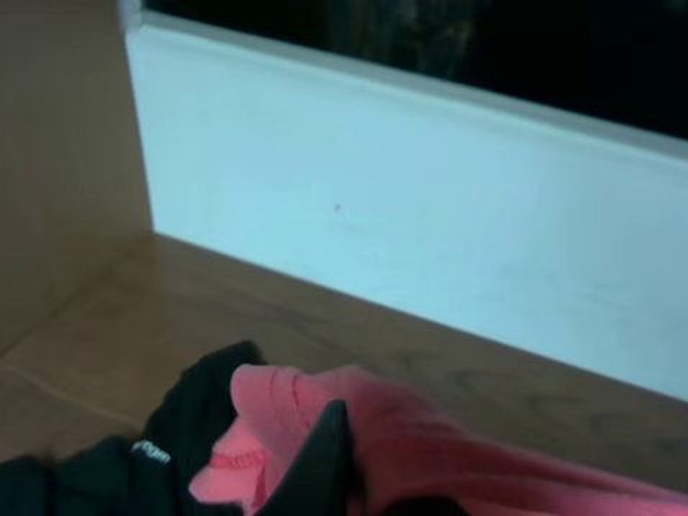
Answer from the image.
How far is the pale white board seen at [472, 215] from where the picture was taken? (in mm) 659
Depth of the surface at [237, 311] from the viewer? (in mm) 764
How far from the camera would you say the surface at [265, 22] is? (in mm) 643
